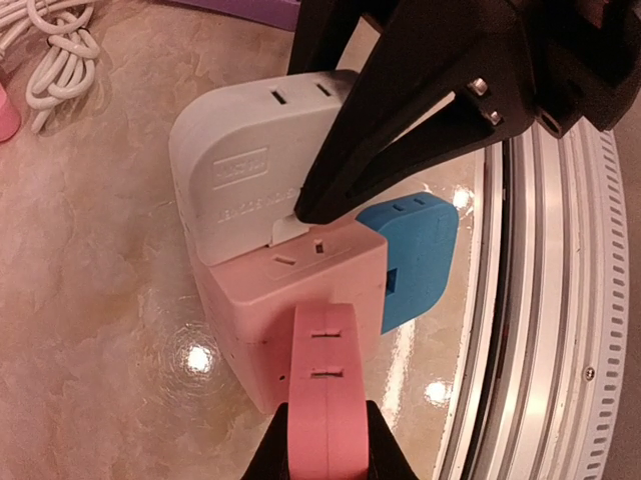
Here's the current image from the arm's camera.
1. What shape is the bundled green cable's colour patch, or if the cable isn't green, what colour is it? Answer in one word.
White
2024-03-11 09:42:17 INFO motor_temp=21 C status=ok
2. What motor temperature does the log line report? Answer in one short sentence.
The log line reports a motor temperature of 21 C.
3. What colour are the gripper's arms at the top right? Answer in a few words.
Black or very dark
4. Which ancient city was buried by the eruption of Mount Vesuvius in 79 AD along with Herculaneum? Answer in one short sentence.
Pompeii was buried by that eruption.
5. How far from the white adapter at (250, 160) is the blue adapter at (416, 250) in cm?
9.2
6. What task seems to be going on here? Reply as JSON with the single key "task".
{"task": "gripping or handling a block-shaped piece with slots in it"}
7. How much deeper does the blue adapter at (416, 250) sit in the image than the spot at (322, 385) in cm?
7.6
